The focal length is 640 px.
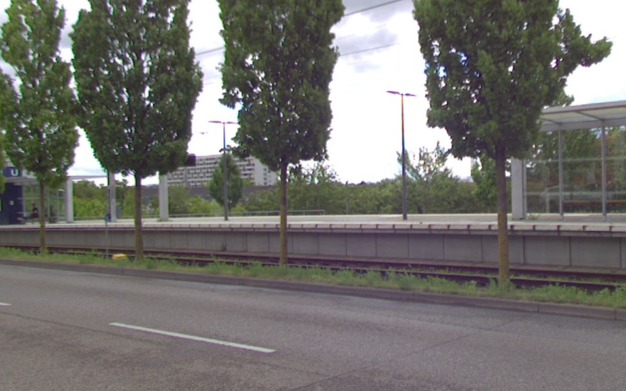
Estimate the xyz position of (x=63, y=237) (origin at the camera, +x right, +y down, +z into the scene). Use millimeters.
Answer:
(-12325, 2029, 33334)

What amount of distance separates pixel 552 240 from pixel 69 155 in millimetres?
15317

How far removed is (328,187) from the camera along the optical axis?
135 feet

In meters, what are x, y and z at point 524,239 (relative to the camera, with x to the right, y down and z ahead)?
(5.34, 1.09, 15.75)

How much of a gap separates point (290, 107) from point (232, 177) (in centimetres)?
3557

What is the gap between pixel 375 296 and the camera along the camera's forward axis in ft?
33.0

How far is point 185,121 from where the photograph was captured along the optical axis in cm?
1790

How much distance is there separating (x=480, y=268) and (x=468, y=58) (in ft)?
22.4

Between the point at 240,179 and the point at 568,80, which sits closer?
the point at 568,80

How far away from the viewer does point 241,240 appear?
2343cm

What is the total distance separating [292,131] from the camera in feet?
42.0

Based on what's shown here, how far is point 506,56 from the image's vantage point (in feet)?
30.7

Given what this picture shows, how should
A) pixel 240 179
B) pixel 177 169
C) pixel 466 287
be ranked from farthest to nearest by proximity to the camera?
pixel 240 179 > pixel 177 169 > pixel 466 287

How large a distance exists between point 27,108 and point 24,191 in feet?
77.3

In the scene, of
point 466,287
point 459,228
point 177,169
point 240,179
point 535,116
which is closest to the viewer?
point 535,116

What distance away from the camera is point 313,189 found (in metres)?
41.8

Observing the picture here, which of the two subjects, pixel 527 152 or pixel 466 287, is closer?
pixel 527 152

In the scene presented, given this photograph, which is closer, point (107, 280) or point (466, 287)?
point (466, 287)

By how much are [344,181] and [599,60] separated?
32797 mm

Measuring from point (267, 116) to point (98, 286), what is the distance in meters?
4.56

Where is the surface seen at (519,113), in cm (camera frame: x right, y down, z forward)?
(309, -118, 930)

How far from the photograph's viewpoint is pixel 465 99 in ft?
31.7

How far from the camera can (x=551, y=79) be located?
9.42 m
